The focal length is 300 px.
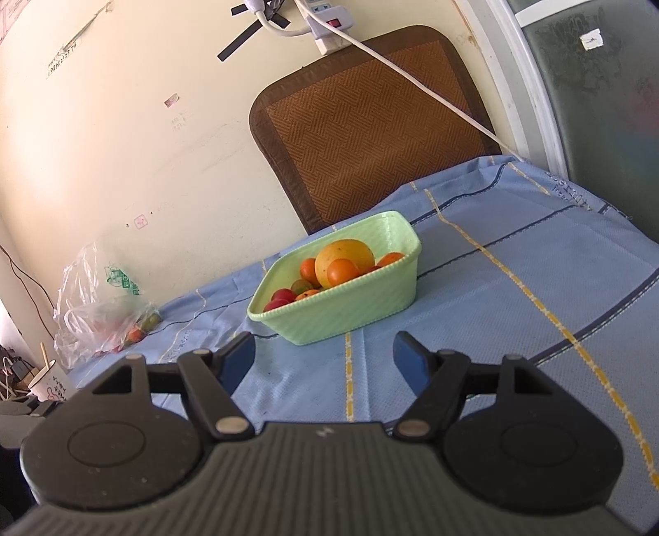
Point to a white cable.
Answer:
[412, 78]

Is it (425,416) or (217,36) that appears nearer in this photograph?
(425,416)

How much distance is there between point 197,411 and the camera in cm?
6.2

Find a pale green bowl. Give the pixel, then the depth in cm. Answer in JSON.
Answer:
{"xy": [358, 305], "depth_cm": 25.7}

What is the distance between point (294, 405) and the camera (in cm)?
22.0

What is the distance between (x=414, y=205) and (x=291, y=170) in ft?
0.684

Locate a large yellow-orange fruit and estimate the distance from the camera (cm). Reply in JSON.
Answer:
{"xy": [344, 247], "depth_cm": 30.4}

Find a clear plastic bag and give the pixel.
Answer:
[99,313]

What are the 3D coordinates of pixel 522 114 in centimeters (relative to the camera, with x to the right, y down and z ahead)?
(34.6, -25.9, 40.3)

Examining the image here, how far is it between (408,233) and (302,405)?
0.622ft

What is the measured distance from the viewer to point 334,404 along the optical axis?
0.205 meters

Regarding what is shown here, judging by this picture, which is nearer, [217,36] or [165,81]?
[217,36]

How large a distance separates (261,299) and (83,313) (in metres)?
0.455

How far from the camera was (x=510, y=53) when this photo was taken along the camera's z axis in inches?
14.00

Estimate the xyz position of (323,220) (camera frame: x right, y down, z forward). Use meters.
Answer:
(0.002, -0.075, 0.532)

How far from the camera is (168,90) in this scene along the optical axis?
0.460 m

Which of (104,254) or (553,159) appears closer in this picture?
(553,159)

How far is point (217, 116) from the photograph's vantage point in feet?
1.580

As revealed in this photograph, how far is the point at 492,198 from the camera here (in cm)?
38.3

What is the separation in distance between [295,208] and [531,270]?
1.294 ft

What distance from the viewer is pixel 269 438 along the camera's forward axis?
5.2 cm
